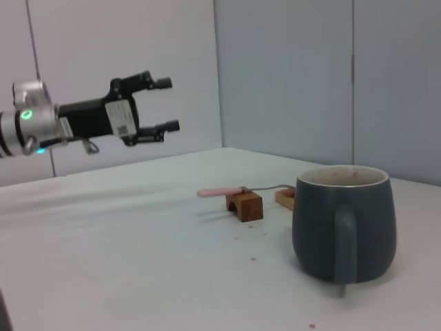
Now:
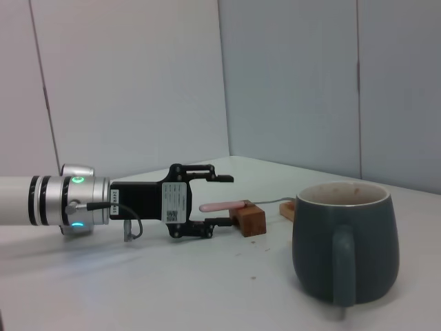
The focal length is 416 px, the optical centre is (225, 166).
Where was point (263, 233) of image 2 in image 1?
[260, 218]
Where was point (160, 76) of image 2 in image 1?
[154, 65]
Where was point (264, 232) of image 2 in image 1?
[261, 217]
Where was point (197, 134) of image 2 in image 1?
[190, 124]
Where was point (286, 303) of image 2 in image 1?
[286, 282]
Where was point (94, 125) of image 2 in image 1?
hidden
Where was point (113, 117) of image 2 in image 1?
hidden
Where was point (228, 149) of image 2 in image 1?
[220, 140]
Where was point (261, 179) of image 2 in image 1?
[255, 169]
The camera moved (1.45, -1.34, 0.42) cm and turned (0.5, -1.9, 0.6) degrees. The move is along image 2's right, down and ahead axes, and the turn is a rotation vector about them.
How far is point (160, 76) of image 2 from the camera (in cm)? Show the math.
Match in image 1: (154, 65)
Lens distortion: small
Corrected for the turn = (154, 65) rotated by (-0.5, 1.9, -0.6) degrees = (167, 70)
Disparity in x = 167 - 160 = 7 px, too small to triangulate
Estimated depth ≈ 94.3 cm
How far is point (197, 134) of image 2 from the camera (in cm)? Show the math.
Match in image 1: (190, 124)
Lens distortion: small
Corrected for the turn = (190, 124) rotated by (-0.5, 1.9, -0.6) degrees = (203, 128)
Disparity in x = 203 - 197 = 6 px, too small to triangulate
Estimated depth ≈ 101.2 cm
